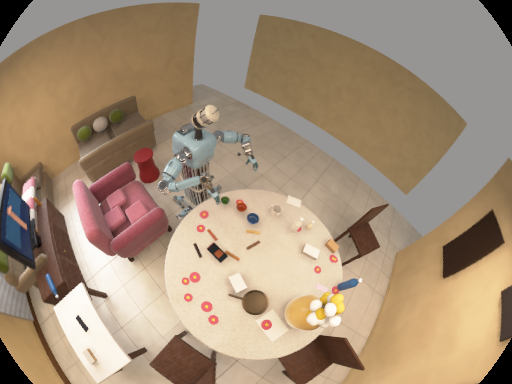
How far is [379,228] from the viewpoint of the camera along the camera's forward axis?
2818 mm

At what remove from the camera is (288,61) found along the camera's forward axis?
13.048ft

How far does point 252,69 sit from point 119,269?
611.1 cm

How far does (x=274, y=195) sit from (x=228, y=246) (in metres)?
0.709

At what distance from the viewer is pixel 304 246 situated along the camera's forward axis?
1.463 metres

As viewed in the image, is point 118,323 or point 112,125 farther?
point 112,125

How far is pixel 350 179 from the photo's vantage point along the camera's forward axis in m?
3.489

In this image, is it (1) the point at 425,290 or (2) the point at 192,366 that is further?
(1) the point at 425,290

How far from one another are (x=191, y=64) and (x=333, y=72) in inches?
136.73

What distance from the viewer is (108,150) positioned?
2.065 m

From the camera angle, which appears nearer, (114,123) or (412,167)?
(114,123)

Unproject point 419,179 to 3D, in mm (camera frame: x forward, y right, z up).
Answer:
(3261, 4304, 329)

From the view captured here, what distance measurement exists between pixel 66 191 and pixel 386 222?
6.300 meters

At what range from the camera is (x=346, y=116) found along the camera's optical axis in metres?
3.923

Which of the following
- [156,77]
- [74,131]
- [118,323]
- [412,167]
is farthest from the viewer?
[412,167]

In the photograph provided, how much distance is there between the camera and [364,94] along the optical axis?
128.75 inches

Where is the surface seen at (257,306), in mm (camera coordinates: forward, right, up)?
(1121, 11, -844)

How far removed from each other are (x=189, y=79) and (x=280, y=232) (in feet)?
13.613

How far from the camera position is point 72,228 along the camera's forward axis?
163.5cm

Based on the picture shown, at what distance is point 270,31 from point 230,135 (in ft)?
15.146

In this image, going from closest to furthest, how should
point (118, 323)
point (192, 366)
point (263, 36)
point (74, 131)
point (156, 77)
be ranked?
point (192, 366), point (118, 323), point (74, 131), point (156, 77), point (263, 36)

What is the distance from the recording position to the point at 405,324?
1168 millimetres

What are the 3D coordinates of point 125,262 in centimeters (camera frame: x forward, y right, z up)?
(168.2, -163.6, -88.4)
